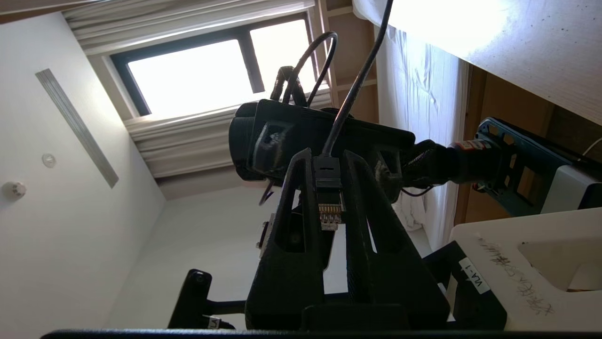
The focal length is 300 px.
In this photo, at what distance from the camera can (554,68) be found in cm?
41.7

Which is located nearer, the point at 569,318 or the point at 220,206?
the point at 569,318

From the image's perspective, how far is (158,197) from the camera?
282.9 cm

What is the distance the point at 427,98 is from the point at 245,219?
171.6 centimetres

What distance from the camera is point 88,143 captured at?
211.2cm

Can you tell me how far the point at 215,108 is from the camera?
256.7 cm

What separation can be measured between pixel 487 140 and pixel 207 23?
7.084 feet

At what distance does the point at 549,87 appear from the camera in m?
0.435

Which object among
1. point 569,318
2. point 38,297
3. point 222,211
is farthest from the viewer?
point 222,211

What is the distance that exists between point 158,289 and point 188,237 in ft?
1.582

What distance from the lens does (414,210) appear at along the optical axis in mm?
2064

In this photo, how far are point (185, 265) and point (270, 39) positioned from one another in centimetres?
189.3

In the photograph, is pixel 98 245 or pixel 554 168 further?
pixel 98 245

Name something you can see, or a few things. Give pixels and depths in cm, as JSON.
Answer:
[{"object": "white label", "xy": [475, 278], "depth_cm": 28.0}]

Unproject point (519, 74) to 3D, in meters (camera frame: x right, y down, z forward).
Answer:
(0.355, -0.156, 0.489)

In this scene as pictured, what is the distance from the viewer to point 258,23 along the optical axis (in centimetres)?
240.3

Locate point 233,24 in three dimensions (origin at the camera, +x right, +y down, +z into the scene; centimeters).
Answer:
(-50.6, -111.1, 230.6)

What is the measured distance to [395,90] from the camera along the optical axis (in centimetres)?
207.8
